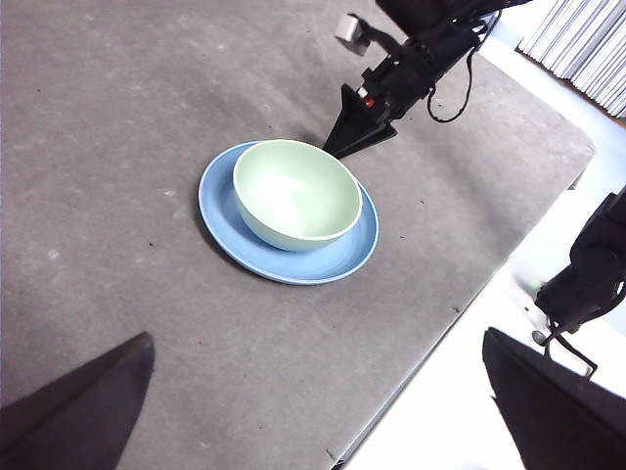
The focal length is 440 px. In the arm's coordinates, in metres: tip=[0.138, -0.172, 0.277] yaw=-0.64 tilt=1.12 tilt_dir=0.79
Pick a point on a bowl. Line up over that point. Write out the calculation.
Bowl: pixel (294, 191)
Spot straight below the gripper: below the image
Error right in the image: about 0.035 m
Error up in the image: about 0.331 m
Image right, in the arm's axes = (cos(yaw), sin(yaw)) = (cos(-0.64), sin(-0.64)) = (0.802, -0.597)
Image up, in the arm's axes = (-sin(yaw), cos(yaw)) = (0.597, 0.802)
Move = error right * image right + error up * image up = 0.035 * (0.802, -0.597) + 0.331 * (0.597, 0.802) = (0.226, 0.245) m
Goal = tip + move = (0.138, -0.172) + (0.226, 0.245) = (0.364, 0.073) m
Distance to move = sqrt(0.226^2 + 0.245^2) = 0.333 m
Lined up before the move (within 0.02 m)? 0.333 >= 0.02, so no
